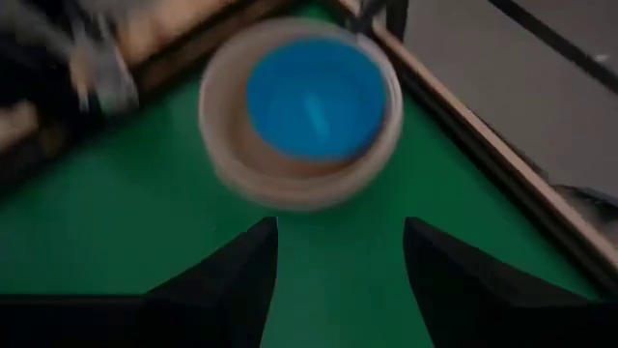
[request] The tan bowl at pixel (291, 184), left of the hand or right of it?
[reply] Left, as far as I can tell.
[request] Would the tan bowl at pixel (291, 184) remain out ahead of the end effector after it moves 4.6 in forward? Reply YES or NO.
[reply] YES
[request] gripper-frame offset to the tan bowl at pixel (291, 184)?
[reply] It's 27 mm left, 45 mm down and 152 mm forward.
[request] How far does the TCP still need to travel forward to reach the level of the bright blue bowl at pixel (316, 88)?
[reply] 223 mm in the pointing direction.
